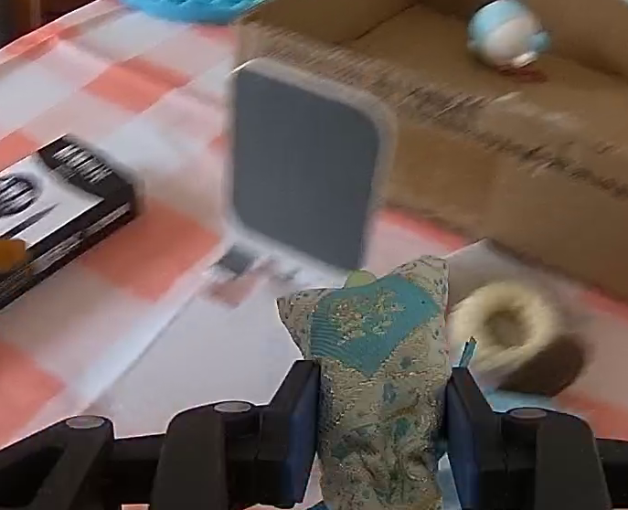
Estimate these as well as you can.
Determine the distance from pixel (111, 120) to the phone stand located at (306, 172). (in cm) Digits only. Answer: 20.2
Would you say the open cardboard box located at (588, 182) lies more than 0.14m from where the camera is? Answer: Yes.
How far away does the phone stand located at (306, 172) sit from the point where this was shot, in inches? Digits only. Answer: 9.8
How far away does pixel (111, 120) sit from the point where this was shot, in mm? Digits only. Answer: 402
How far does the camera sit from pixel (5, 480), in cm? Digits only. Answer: 7.8
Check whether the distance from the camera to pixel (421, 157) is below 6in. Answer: No.
